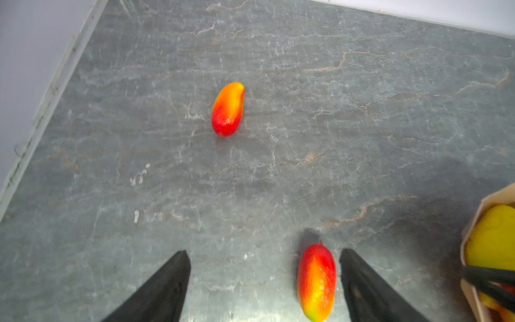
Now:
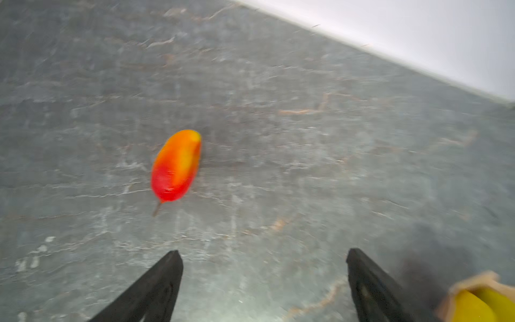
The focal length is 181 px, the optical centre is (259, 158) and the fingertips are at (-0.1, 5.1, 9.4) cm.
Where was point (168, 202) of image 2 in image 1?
[223, 139]
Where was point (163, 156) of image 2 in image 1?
[219, 100]
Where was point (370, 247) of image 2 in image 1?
[398, 176]
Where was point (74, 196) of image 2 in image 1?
[160, 138]
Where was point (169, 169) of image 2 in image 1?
[224, 108]
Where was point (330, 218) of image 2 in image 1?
[357, 152]
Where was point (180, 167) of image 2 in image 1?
[231, 107]
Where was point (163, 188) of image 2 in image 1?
[221, 123]
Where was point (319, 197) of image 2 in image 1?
[345, 136]
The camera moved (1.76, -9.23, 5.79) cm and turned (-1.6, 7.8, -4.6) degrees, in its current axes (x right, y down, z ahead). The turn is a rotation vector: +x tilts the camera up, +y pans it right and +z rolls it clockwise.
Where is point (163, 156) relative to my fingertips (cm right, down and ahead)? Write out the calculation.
Match in image 1: (219, 100)
Lens distortion: small, but non-square pixels can throw off triangulation
Depth by eye ≈ 20.2 cm
Right of the camera = (x - centre x) × depth / focal length = (163 - 259) × 20.2 / 181 = -10.7 cm
Down from the camera = (y - centre y) × depth / focal length = (156 - 158) × 20.2 / 181 = -0.2 cm
Offset = (right, down, depth) - fingertips = (-10.7, -0.2, 20.2) - (-0.1, 5.1, 9.4) = (-10.6, -5.3, 10.8) cm
If I closed now, would that point be between the fingertips? no
